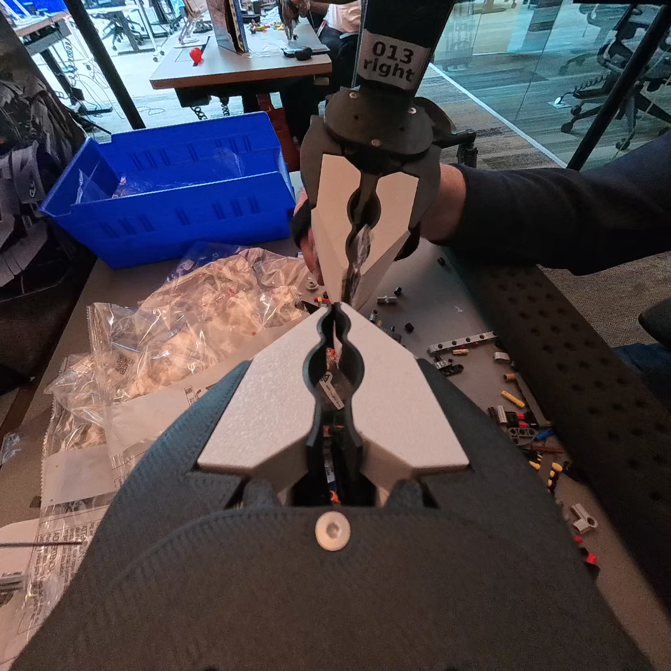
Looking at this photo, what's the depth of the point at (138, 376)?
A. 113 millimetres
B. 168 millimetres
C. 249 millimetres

C. 249 millimetres

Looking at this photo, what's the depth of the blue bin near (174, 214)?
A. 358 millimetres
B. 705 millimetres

A. 358 millimetres

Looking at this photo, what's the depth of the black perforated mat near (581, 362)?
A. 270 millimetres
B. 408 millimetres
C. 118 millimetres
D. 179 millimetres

A. 270 millimetres

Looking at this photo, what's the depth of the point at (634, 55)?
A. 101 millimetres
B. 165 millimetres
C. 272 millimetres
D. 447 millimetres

D. 447 millimetres

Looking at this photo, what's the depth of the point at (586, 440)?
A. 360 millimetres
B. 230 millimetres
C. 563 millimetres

B. 230 millimetres

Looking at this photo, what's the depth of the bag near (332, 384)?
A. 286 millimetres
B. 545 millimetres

A. 286 millimetres

